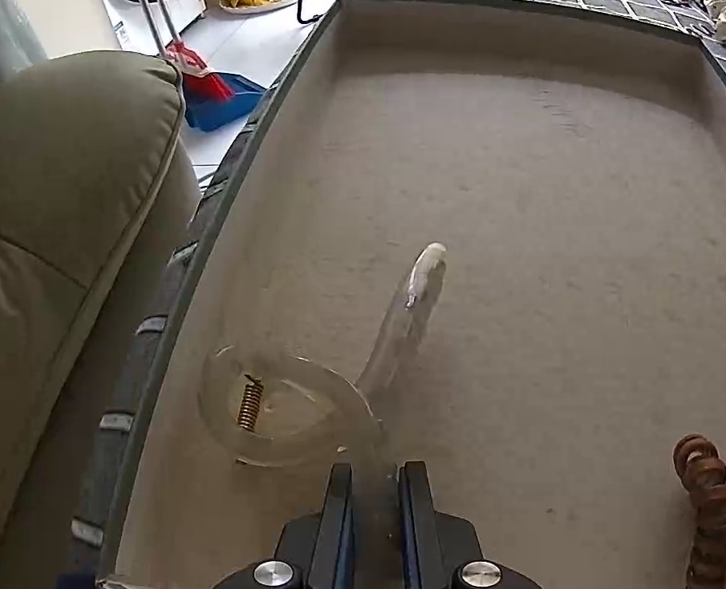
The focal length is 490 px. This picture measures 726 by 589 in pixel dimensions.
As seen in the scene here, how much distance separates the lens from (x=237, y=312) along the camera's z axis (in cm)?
15.1

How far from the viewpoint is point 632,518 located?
112 mm

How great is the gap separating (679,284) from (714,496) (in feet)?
0.290

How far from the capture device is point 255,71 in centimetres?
137.5

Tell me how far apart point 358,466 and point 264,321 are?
58 mm

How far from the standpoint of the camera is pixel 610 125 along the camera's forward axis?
0.679 feet

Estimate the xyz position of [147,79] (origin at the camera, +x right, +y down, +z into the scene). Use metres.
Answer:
(-0.204, -0.209, 0.410)

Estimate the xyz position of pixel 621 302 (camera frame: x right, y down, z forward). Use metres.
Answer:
(0.087, 0.001, 0.151)

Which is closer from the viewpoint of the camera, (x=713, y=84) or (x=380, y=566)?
(x=380, y=566)

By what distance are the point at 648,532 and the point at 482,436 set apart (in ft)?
0.185

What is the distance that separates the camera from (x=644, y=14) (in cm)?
30.7

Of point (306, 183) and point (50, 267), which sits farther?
point (50, 267)

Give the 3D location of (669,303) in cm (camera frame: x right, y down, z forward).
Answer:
(10.6, 0.0, 14.9)

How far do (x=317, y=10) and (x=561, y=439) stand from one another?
5.795 feet

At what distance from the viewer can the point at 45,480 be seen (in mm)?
354

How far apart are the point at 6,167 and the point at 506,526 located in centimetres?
48.7

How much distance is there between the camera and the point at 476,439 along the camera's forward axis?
0.130 m

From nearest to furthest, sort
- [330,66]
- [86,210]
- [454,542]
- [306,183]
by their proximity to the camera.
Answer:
1. [454,542]
2. [306,183]
3. [330,66]
4. [86,210]

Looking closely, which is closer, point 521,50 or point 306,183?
point 306,183

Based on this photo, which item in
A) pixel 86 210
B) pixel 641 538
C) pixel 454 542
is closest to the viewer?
pixel 454 542

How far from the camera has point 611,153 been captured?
0.641ft

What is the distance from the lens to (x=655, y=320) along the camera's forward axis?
5.75 inches

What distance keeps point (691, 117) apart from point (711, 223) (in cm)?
8.5
